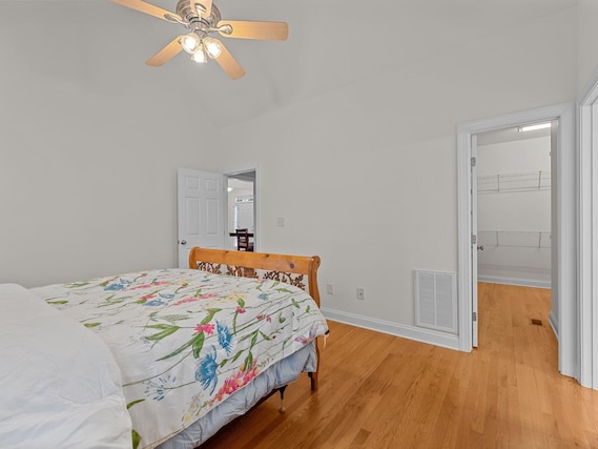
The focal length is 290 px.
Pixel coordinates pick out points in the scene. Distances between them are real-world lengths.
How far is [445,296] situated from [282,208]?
210 cm

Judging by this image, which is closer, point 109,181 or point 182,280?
point 182,280

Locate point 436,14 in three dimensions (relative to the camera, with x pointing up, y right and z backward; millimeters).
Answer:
(1772, 1154, -2452)

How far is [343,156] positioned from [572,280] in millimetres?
2190

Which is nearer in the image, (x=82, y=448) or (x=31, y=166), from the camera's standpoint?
(x=82, y=448)

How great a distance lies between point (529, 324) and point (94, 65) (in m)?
5.53

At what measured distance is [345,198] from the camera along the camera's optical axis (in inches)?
128

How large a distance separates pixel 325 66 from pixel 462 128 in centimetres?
155

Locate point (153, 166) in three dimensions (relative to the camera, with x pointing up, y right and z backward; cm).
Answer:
(76, -190, -368)

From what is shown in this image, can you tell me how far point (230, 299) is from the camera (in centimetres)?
145

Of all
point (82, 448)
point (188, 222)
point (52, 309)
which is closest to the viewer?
point (82, 448)

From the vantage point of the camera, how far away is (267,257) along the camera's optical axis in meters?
2.05

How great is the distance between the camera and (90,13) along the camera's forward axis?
2.99 meters

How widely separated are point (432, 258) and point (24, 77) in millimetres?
4248

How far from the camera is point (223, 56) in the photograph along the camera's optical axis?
2103 millimetres

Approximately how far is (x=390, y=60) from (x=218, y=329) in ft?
9.60

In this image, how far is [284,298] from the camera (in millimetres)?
1603

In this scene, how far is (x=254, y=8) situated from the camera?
9.18 feet

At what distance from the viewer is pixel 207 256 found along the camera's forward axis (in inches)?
95.3

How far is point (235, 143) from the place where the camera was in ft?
14.1

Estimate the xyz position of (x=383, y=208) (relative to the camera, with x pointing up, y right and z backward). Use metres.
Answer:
(0.16, 0.87, -3.00)

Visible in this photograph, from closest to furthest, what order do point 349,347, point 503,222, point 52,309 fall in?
point 52,309
point 349,347
point 503,222
